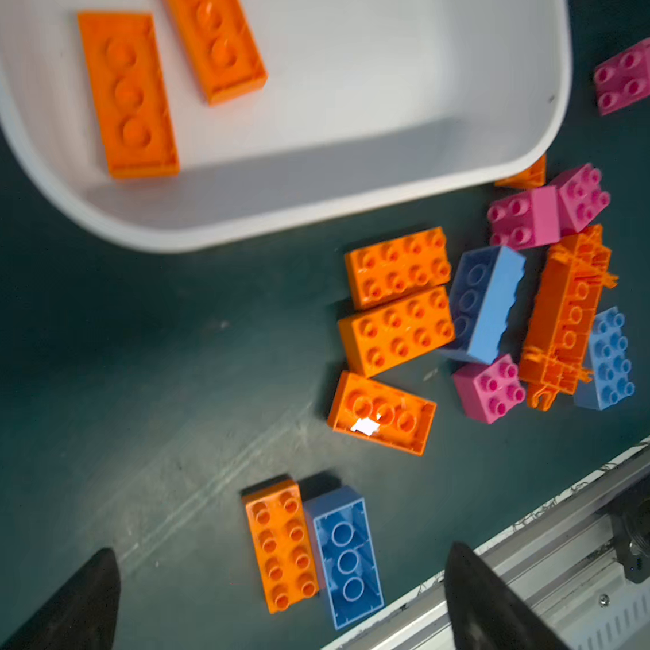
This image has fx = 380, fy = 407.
- If you widened the canvas to add room next to the blue lego located at (x=600, y=393) on the side away from the blue brick located at (x=340, y=538), which edge would you extend, left or right?
- right
- If the robot exchanged the positions of the pink lego located at (x=634, y=74) and the blue brick located at (x=340, y=538), would the blue brick located at (x=340, y=538) appear on the left or right of the pink lego located at (x=634, y=74)?
- right
